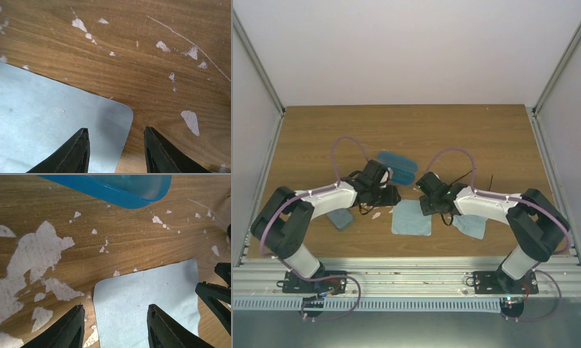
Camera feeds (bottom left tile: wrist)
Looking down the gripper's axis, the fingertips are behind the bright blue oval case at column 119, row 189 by 32 mm.
